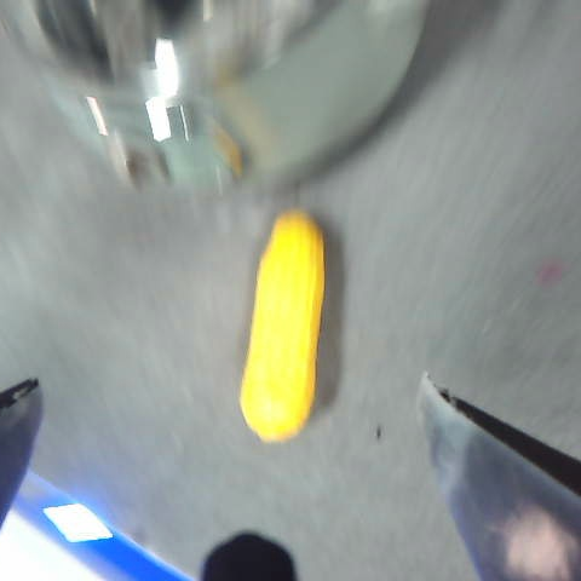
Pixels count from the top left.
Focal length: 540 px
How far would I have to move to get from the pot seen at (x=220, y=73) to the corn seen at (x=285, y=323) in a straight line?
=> Somewhere around 137 mm.
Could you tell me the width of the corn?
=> That'd be about 41 mm.
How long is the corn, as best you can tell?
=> Estimated 142 mm.
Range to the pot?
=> That's 250 mm.
